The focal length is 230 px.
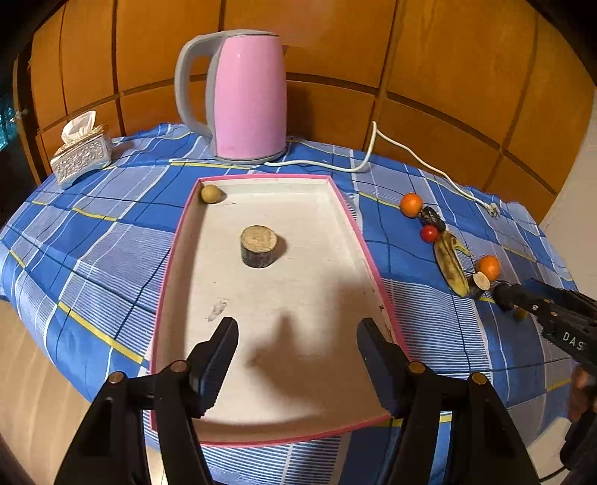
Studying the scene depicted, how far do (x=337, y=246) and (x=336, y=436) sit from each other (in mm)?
196

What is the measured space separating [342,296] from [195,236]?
0.17 metres

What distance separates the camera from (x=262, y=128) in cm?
33.0

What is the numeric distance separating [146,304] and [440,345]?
298 mm

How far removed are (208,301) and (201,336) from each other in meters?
0.04

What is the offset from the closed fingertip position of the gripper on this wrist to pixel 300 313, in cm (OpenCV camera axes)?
(0.3, 1.3, 7.0)

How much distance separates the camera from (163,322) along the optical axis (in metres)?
0.16

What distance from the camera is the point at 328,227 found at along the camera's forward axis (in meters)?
0.28

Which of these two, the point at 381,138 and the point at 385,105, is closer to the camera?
the point at 385,105

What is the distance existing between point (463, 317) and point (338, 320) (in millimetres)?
166

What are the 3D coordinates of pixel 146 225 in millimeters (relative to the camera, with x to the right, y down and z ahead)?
(-204, -46, 260)

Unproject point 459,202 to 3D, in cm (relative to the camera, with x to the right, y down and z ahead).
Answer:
(36.7, -13.0, 41.3)

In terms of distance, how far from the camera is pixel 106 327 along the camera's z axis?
15.9cm

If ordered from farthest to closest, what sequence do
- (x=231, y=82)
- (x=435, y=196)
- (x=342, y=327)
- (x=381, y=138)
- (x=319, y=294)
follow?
(x=381, y=138), (x=435, y=196), (x=231, y=82), (x=319, y=294), (x=342, y=327)

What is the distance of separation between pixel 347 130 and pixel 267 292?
1.493 feet

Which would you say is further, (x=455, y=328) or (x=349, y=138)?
(x=349, y=138)

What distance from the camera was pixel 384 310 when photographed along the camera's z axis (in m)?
0.19

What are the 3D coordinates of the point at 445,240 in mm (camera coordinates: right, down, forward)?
(208, -28, 272)

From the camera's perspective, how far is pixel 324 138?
50.0 cm

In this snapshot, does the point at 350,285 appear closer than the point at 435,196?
Yes

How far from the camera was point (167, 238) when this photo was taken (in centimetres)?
24.8

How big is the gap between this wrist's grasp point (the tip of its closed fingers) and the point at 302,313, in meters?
0.07

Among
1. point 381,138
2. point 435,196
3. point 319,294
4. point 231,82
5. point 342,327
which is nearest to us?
point 342,327

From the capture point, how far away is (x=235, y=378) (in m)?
0.16

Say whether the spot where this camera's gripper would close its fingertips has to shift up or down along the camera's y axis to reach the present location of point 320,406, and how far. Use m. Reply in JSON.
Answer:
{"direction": "down", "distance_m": 0.076}

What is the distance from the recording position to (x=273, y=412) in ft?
0.47

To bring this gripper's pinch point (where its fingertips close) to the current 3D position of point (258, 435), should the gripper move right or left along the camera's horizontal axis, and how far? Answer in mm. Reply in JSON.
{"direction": "left", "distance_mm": 26}
